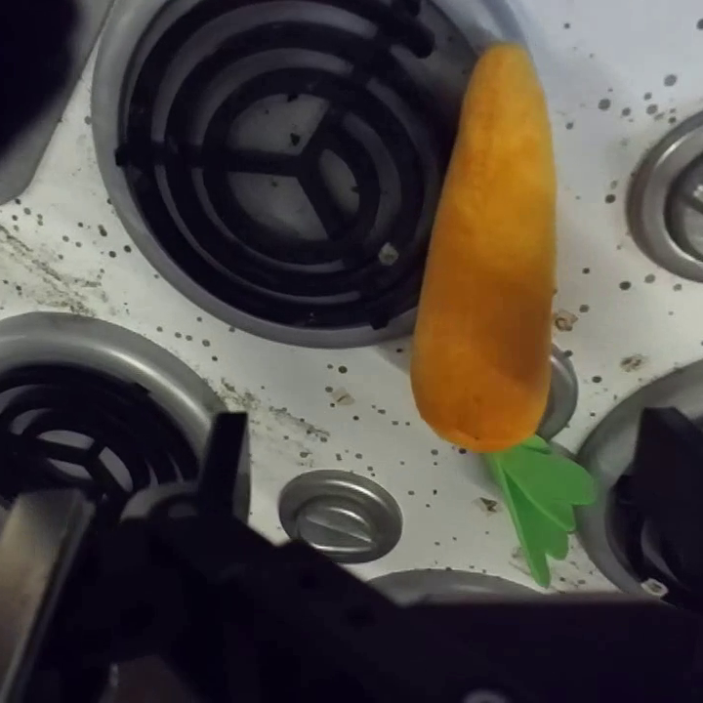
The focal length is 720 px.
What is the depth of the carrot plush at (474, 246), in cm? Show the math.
True size ≈ 2.9 cm
Edge pixels: (430, 244), (554, 252)
Size in the image = √((554 − 430)² + (252 − 244)²) = 124 px
Depth = focal length × true size / size in the image = 720 × 2.9 / 124 = 16.8 cm
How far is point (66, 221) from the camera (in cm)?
25.5
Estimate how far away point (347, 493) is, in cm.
29.8
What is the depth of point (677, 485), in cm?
13.2
